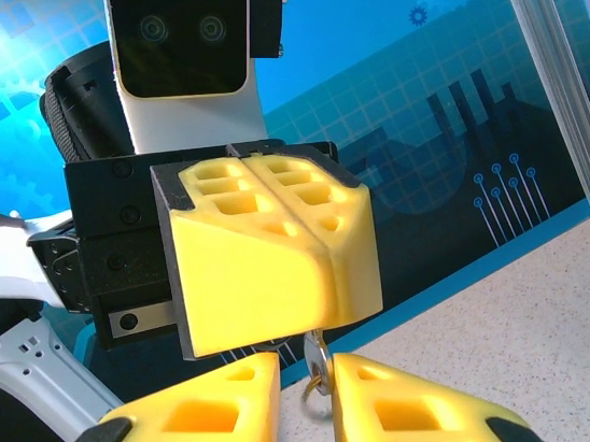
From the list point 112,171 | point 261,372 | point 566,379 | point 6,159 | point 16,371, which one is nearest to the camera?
point 261,372

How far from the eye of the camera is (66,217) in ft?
1.013

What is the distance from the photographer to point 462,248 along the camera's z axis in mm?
776

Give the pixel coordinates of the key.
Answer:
(319, 359)

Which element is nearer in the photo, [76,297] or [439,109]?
[76,297]

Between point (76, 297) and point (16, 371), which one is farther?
point (16, 371)

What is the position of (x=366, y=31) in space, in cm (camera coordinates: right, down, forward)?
(11.7, -30.9, 68.1)

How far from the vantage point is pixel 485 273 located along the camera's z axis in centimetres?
72.3

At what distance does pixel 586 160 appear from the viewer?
739 millimetres

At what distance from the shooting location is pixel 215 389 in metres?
0.074

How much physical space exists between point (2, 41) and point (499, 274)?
2.784ft

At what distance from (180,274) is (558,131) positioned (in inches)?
33.06

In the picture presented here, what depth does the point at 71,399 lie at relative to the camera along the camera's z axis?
0.404 m

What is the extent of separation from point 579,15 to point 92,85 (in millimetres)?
745

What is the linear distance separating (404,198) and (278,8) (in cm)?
63.4

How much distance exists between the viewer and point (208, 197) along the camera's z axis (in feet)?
0.334

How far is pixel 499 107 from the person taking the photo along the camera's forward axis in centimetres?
72.7

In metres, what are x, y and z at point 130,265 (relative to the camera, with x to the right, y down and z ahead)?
(-0.055, 0.015, 0.142)
